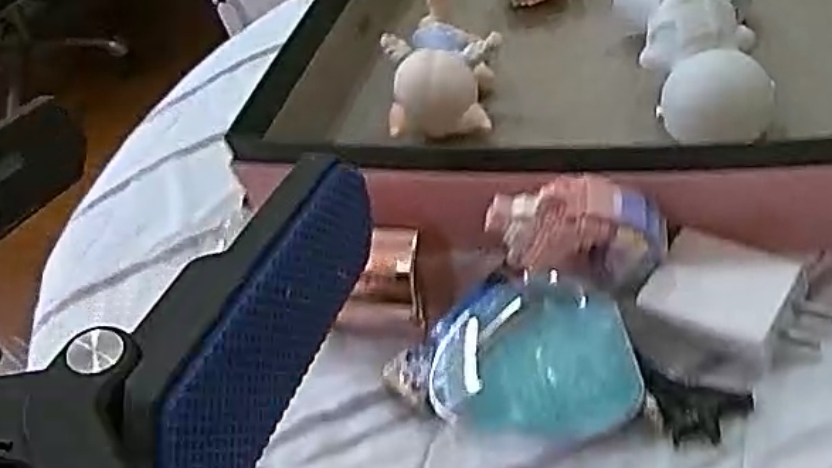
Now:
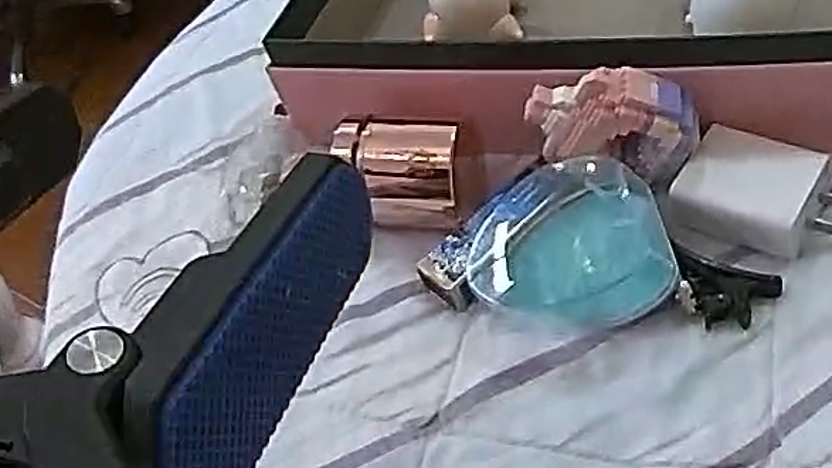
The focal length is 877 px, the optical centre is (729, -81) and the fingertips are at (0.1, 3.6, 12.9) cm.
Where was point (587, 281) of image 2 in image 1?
[552, 393]
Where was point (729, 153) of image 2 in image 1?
[698, 262]
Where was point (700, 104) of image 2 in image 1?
[668, 210]
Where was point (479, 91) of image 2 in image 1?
[441, 194]
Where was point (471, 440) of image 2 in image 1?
out of view
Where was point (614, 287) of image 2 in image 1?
[580, 401]
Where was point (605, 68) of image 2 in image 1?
[567, 178]
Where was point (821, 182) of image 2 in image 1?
[794, 291]
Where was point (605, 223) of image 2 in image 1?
[569, 333]
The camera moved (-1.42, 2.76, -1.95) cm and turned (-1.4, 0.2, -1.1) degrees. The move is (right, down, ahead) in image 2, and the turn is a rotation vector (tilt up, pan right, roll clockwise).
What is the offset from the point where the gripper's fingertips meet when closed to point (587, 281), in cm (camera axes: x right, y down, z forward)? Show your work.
Same point in image 1: (552, 393)
Lens distortion: too large to triangulate
Depth ≈ 28.1 cm
Right of the camera ≈ -4.9 cm
Down from the camera ≈ 12.5 cm
From the fingertips = (right, down, depth) - fingertips = (-4.9, 12.5, 28.1) - (0.1, 3.6, 12.9) = (-5.0, 8.9, 15.2) cm
Between the fingers? no
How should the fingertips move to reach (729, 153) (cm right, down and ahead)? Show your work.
Same point in image 1: (698, 262)
Lens distortion: too large to triangulate
Depth ≈ 32.0 cm
Right of the camera ≈ 0.0 cm
Down from the camera ≈ 8.8 cm
From the fingertips = (right, down, depth) - fingertips = (0.0, 8.8, 32.0) - (0.1, 3.6, 12.9) = (-0.1, 5.2, 19.1) cm
Between the fingers? no
